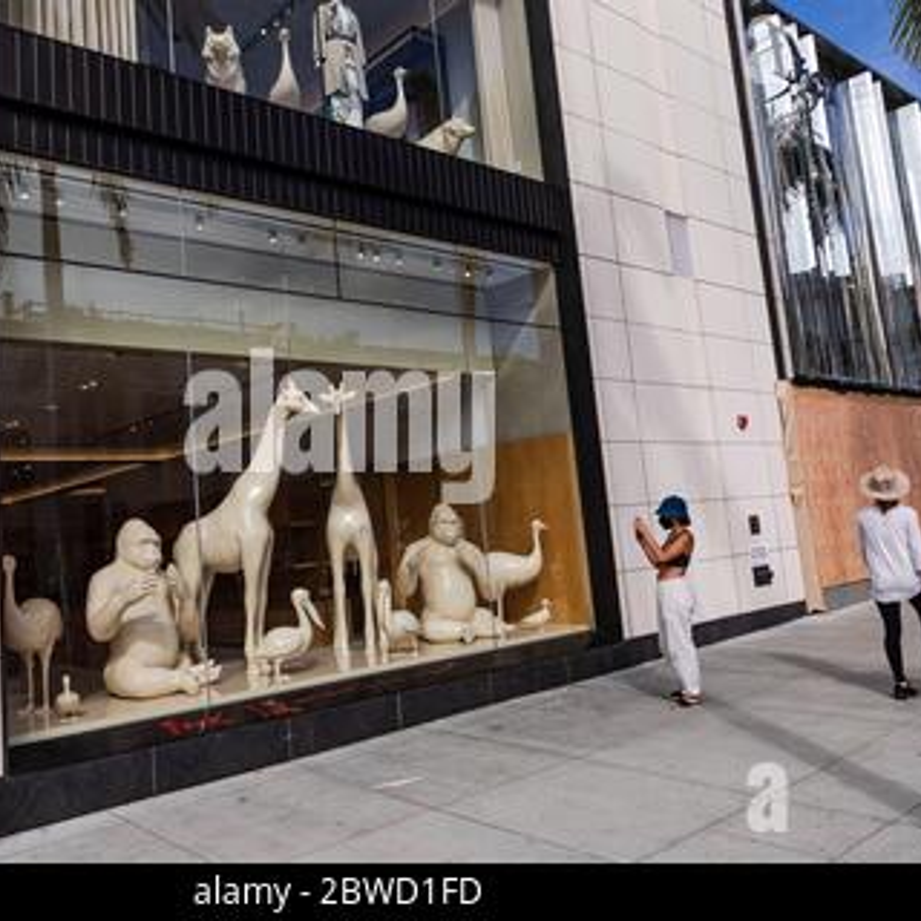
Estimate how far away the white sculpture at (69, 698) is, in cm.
562.5
